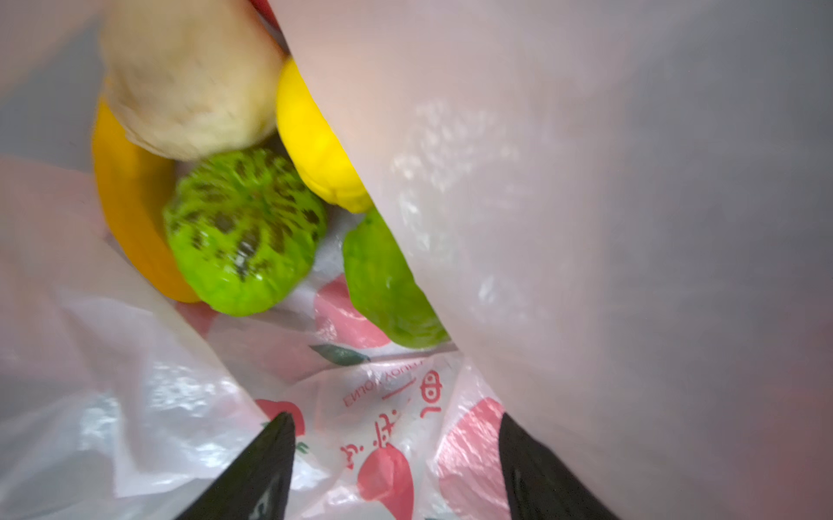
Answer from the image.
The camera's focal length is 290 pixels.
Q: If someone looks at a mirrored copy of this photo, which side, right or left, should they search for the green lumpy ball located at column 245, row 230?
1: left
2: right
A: 2: right
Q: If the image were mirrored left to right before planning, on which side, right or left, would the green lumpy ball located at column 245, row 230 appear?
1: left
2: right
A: 2: right
